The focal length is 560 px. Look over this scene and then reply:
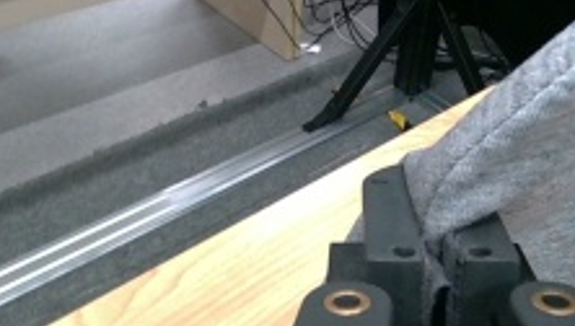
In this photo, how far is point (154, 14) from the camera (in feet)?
6.251

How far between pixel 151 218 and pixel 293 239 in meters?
0.860

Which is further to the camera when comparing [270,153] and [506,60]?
[506,60]

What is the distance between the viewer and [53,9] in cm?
124.5

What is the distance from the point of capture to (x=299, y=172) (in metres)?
1.373

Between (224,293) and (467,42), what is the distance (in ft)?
4.583

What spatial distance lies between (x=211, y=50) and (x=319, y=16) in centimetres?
41.6

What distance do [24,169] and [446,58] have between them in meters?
1.146

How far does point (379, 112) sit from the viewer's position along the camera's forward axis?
1550 millimetres

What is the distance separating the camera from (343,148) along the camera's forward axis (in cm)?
143.9

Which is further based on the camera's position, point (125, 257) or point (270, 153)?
point (270, 153)

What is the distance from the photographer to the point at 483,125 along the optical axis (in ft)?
0.294

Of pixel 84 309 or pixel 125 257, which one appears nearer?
pixel 84 309

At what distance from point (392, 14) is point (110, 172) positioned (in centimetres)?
82.2

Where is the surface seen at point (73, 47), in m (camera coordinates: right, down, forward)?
(-0.615, -0.335, 1.745)

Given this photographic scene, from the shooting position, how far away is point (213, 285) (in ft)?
1.348

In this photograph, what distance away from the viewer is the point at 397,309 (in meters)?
0.080

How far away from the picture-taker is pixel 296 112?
60.47 inches

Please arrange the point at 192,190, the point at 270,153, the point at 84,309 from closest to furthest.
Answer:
the point at 84,309
the point at 192,190
the point at 270,153

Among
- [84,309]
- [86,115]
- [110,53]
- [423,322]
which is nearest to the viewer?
[423,322]

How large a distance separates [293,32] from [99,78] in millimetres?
556

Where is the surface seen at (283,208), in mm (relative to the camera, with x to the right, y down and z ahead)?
(-2, 38, 468)

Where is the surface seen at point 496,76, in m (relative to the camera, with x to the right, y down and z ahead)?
(0.602, -0.251, 1.566)
